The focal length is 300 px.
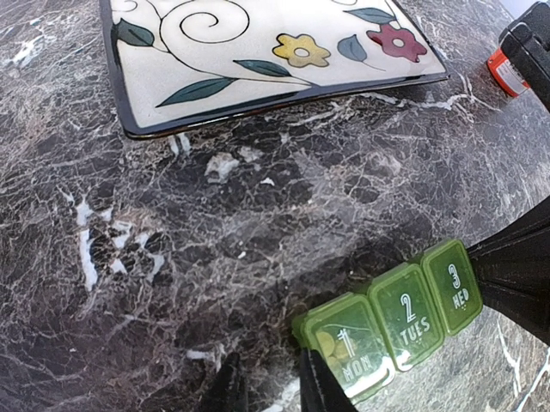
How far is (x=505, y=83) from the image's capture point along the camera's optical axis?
208 mm

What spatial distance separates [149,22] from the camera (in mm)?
134

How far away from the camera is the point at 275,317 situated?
11.7 centimetres

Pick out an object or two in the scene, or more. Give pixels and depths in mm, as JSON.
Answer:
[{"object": "flower-patterned square plate", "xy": [257, 51], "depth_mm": 144}]

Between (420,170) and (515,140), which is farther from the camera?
(515,140)

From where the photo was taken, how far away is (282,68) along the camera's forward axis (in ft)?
0.46

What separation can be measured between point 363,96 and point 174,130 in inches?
4.44

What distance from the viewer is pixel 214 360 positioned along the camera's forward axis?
0.11 m

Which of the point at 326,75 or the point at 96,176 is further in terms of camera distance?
the point at 326,75

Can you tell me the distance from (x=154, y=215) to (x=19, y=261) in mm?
71

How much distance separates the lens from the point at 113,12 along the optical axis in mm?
125

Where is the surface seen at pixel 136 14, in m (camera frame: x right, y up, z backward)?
(-0.075, 0.110, -0.132)

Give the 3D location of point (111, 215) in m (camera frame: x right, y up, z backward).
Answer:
(-0.067, -0.004, -0.115)

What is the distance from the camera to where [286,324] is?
11.7cm

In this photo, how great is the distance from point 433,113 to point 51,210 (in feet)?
0.76

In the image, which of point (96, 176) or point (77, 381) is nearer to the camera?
point (77, 381)

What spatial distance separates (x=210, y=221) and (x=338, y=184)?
6.3 cm

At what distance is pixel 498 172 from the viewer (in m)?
0.17
